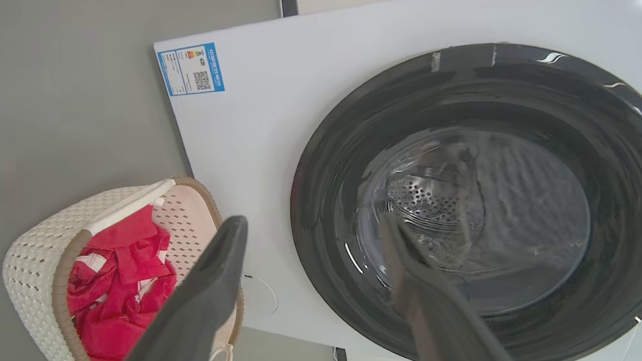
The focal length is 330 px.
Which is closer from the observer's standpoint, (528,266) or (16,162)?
(16,162)

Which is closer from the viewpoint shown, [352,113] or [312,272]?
[352,113]

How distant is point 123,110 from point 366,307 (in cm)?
47.7

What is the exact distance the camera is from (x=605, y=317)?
0.405 meters

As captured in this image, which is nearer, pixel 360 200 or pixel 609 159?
pixel 609 159

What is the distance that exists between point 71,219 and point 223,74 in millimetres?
258

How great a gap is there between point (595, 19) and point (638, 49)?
56 mm

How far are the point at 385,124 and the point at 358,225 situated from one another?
16.7cm

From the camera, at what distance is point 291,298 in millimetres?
613

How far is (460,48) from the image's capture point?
35.2cm

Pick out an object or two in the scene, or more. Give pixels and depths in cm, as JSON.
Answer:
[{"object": "basket", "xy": [46, 266], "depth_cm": 27.7}]

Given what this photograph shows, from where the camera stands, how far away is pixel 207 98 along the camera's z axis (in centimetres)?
48.6

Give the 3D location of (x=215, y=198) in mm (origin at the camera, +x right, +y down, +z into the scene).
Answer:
(-177, 30, 559)

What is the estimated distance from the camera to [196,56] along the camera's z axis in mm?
464

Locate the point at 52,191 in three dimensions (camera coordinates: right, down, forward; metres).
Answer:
(-0.313, 0.013, 0.379)

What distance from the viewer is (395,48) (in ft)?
1.288

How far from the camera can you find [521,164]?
413 mm

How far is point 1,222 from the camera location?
0.329 metres
